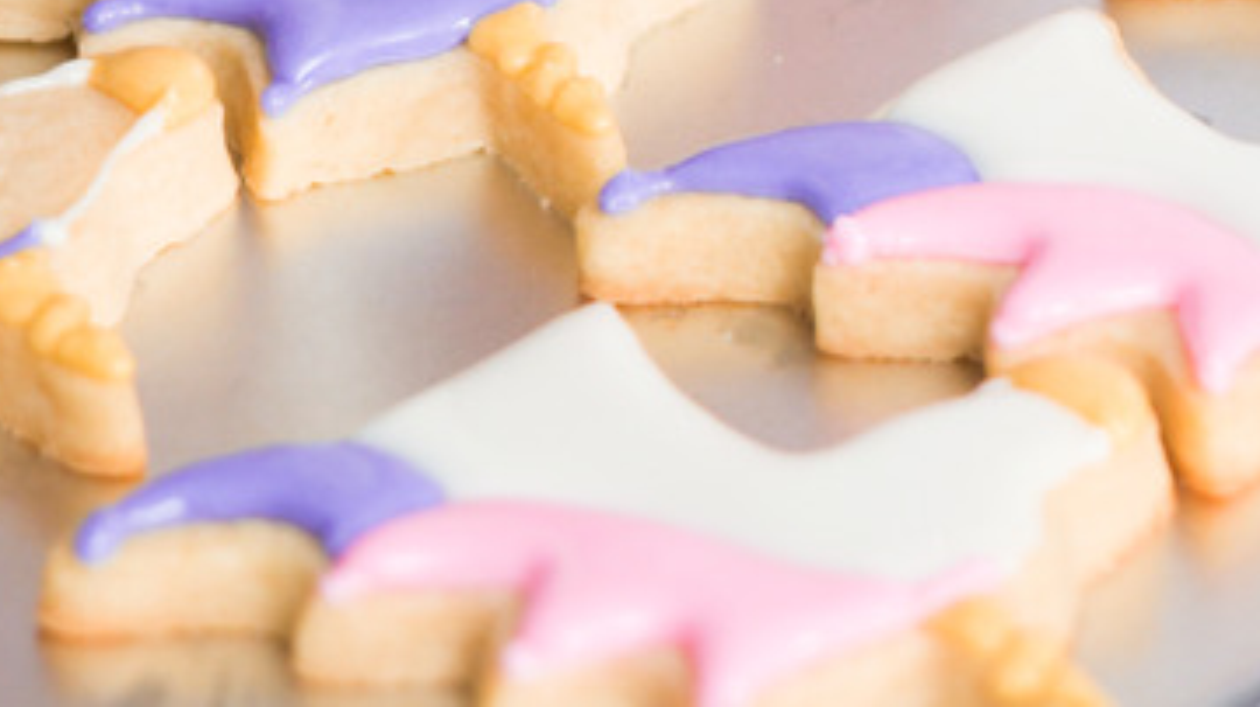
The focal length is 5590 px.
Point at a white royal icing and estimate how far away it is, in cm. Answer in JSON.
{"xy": [726, 474], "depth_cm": 42.4}
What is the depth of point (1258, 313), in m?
0.434
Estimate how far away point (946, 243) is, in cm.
44.7
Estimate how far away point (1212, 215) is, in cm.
44.7
